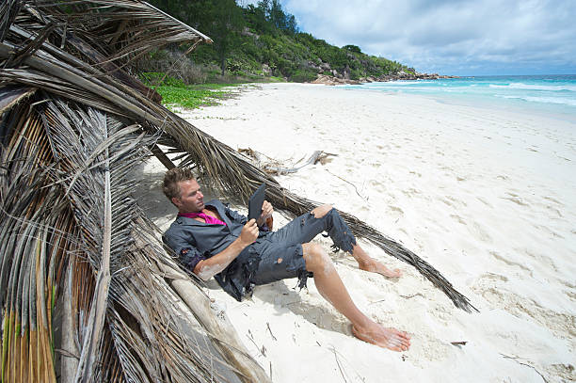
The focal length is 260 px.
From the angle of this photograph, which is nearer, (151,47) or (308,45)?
(151,47)

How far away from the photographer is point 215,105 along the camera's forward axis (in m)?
8.96

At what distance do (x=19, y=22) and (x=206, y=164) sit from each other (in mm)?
1538

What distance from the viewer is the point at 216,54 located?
29203mm

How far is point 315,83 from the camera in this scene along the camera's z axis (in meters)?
39.3

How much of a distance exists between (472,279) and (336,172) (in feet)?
7.33

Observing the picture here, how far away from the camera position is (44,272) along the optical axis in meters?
1.04

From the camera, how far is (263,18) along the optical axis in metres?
54.9

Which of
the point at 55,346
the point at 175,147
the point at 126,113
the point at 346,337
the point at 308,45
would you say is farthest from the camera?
the point at 308,45

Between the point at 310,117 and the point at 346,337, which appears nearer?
the point at 346,337

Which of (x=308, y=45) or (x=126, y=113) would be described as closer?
(x=126, y=113)

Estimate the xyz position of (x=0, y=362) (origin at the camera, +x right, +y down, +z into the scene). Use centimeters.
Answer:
(-87, 52, 79)

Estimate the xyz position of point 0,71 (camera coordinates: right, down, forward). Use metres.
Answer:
(-1.61, -0.67, 1.46)

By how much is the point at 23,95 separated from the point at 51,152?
39cm

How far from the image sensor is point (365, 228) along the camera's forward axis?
246 cm

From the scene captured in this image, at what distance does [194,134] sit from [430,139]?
5.52 m

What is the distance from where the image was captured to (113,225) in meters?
1.26

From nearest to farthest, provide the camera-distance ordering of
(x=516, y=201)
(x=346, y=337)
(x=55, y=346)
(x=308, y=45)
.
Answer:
(x=55, y=346) → (x=346, y=337) → (x=516, y=201) → (x=308, y=45)

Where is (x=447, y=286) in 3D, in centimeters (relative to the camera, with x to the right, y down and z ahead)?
(122, 73, 201)

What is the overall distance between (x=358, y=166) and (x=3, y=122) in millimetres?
3933

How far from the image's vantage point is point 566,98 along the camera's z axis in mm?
14500

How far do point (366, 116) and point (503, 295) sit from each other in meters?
7.49

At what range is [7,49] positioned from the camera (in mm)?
1521
